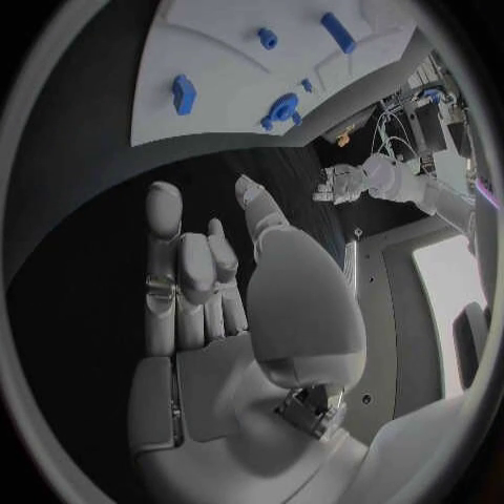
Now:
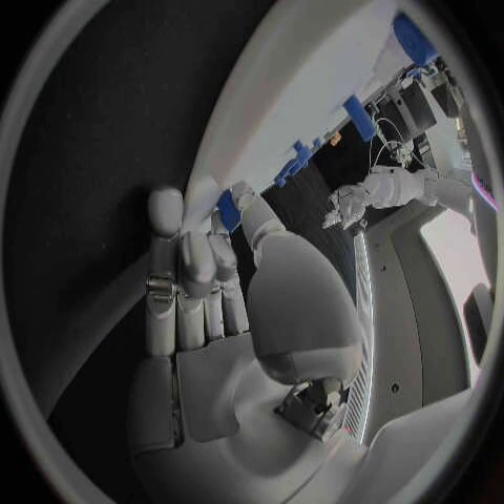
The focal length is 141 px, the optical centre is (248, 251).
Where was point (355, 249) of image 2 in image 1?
[346, 255]
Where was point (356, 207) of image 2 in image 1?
[351, 187]
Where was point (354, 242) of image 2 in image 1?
[346, 247]
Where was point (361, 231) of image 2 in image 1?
[354, 239]
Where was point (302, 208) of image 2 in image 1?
[299, 197]
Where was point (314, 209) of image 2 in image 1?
[310, 202]
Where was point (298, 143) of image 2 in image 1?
[264, 32]
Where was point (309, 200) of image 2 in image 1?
[307, 191]
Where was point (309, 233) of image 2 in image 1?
[301, 223]
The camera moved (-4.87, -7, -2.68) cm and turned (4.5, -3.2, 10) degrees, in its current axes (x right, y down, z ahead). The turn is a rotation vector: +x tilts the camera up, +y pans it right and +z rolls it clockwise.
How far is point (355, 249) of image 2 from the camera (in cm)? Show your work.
In image 1: (346, 255)
Lens distortion: too large to triangulate
Depth by eye ≈ 239.7 cm
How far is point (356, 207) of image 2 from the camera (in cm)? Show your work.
In image 1: (351, 187)
Lens distortion: too large to triangulate
Depth by eye ≈ 37.1 cm
